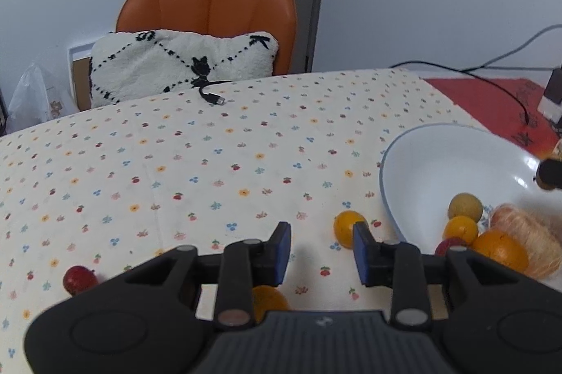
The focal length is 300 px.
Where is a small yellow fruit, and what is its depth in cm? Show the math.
Location: (343, 222)
Edges: (338, 241), (355, 211)
Apparent size = √((355 − 338)² + (241 − 211)²) = 34 px
Physical size ≈ 2.4 cm
Depth = focal length × physical size / apparent size = 300 × 2.4 / 34 = 21.2 cm
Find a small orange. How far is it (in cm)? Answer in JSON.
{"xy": [461, 227], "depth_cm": 19.4}
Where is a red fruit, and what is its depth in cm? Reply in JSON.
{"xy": [78, 279], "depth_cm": 12.6}
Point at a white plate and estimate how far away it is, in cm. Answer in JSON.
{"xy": [432, 163], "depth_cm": 26.3}
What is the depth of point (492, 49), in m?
0.804
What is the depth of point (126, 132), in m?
0.273
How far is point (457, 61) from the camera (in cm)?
94.0
